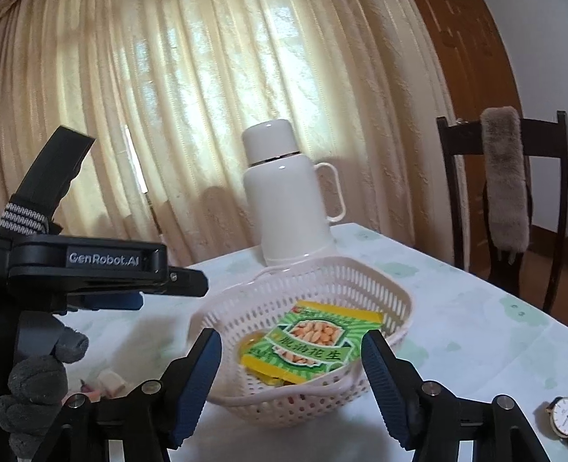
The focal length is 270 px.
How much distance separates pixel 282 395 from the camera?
0.394 ft

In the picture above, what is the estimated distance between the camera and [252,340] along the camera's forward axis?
22.9cm

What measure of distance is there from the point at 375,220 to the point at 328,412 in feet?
3.29

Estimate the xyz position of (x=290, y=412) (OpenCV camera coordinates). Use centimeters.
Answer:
(0.4, 11.5, 14.6)

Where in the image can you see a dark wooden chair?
[563,175]

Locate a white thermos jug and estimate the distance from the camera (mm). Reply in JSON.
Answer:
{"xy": [287, 195], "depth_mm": 409}

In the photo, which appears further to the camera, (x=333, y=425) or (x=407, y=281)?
(x=407, y=281)

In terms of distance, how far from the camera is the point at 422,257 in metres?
0.37

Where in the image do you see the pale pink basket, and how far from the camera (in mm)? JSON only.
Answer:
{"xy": [395, 298], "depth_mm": 191}

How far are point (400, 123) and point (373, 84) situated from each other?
0.22 metres

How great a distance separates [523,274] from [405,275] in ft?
2.12

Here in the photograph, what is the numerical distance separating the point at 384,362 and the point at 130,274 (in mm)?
117

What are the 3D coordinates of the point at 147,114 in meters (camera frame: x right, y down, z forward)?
(-0.480, -0.422, 0.821)

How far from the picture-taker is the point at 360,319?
21.0cm

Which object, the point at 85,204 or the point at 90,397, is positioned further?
the point at 85,204

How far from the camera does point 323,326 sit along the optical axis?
0.698ft

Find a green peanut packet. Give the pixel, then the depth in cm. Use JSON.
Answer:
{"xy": [315, 345], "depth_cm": 19.5}

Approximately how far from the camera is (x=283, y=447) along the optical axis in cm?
14.9

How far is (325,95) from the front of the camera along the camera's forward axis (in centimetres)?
97.6

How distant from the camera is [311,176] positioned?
41.7cm

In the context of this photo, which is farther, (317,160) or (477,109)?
(477,109)
